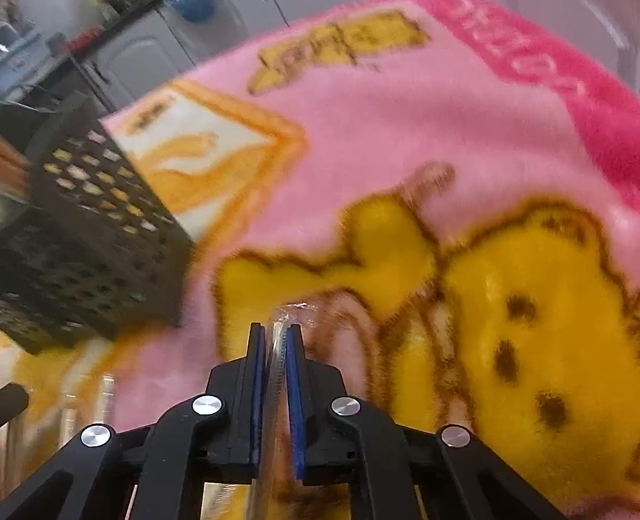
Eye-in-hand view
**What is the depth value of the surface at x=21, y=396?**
143 mm

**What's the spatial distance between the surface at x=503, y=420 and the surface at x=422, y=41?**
329 mm

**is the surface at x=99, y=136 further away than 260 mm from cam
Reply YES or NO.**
NO

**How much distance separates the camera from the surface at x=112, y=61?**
1118 mm

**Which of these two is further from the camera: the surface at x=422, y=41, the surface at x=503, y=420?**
the surface at x=422, y=41

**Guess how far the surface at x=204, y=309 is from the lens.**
187 mm

